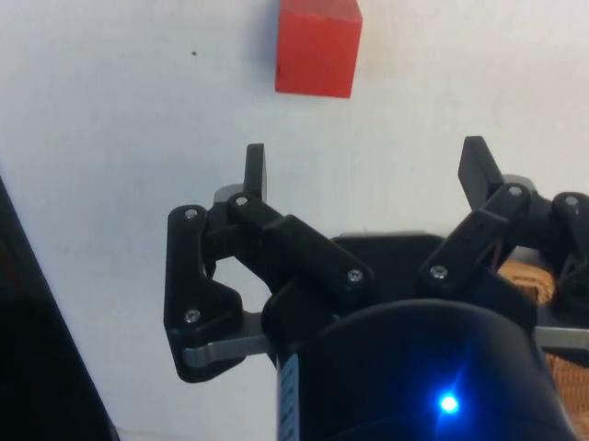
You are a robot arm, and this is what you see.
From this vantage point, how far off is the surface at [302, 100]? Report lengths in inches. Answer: 16 inches
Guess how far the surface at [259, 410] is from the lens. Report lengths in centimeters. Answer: 64 centimeters
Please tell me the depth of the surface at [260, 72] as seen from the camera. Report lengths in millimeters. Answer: 390 millimeters
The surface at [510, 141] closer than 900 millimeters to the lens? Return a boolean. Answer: true
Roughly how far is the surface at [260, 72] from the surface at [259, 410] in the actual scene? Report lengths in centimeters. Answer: 40 centimeters
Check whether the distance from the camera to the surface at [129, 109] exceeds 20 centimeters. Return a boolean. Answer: true
